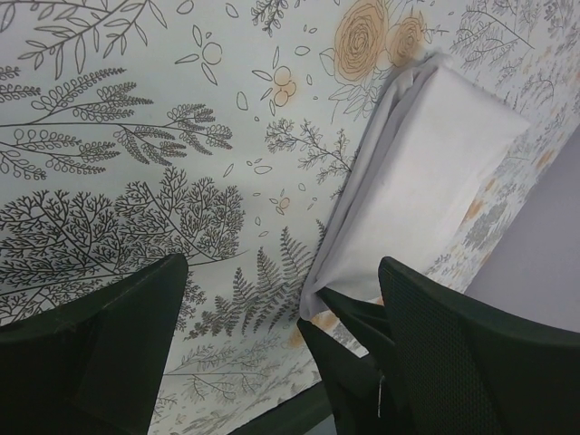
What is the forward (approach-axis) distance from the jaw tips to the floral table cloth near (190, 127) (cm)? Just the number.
3.6
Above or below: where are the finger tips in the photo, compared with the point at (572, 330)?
above
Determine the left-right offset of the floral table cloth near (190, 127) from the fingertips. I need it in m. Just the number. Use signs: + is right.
-0.035
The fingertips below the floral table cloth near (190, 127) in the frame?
yes
